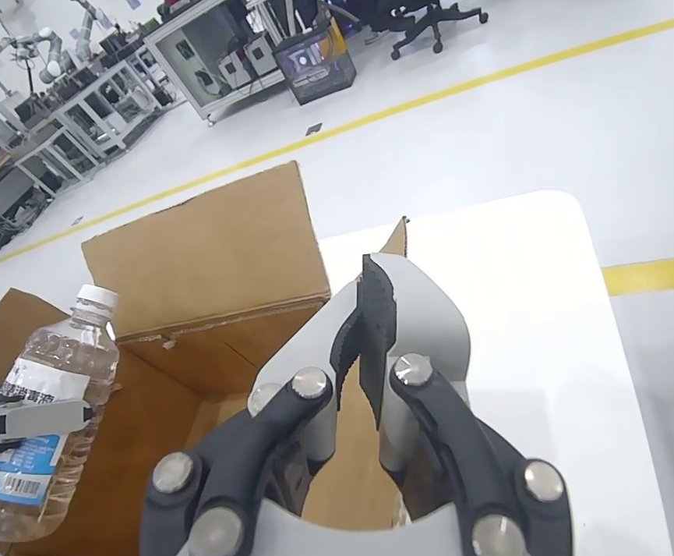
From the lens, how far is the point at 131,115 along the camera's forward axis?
4.747m

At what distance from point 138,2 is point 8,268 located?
3.773m

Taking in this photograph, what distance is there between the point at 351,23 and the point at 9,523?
3.827 m

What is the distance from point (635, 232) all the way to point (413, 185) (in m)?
0.889

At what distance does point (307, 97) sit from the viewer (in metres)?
2.853

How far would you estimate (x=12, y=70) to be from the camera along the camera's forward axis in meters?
4.427

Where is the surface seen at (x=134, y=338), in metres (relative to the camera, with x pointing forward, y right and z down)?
(0.452, -0.239, 0.072)

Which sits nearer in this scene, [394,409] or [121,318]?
[394,409]

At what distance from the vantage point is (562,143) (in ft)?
4.608

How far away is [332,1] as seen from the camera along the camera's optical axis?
3.122 metres

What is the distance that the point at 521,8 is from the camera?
2.328m

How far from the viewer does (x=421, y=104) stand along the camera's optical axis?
2092 mm

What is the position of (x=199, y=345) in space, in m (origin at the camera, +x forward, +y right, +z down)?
(0.431, -0.157, 0.077)

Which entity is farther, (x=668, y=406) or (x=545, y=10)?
(x=545, y=10)

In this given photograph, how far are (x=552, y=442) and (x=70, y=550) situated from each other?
48.4cm

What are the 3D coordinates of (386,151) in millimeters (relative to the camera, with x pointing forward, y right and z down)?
(1951, 245, -656)

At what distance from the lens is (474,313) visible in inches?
16.97

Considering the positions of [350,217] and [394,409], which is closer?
[394,409]

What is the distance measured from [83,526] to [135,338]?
7.96 inches

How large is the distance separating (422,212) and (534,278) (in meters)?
1.134

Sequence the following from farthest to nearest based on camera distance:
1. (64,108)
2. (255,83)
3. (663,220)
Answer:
1. (64,108)
2. (255,83)
3. (663,220)

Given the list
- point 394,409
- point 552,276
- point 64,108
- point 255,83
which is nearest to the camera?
point 394,409

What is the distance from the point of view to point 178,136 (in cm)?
388.7
